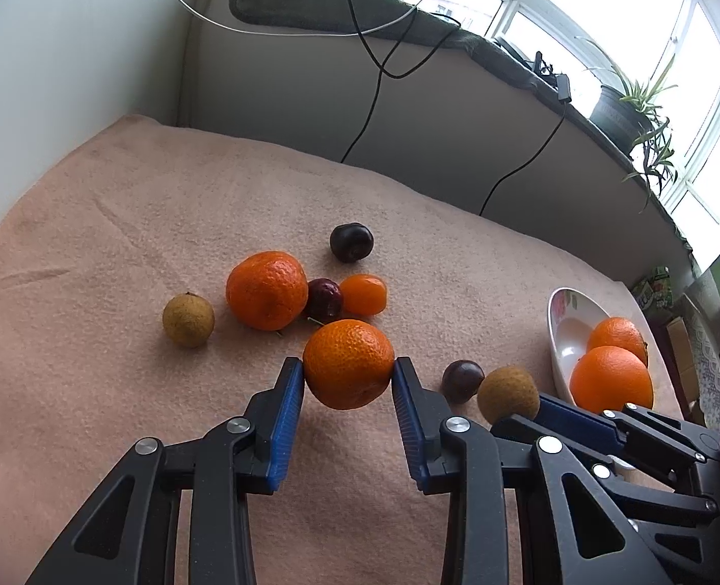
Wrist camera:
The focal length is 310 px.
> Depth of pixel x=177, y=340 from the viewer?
roughly 12.1 cm
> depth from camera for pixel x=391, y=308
roughly 19.8 cm
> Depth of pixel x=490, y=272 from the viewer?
roughly 26.7 cm
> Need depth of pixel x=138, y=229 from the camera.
roughly 15.9 cm
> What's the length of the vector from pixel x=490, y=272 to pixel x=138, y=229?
roughly 28.1 cm
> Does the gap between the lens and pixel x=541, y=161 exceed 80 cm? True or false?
false
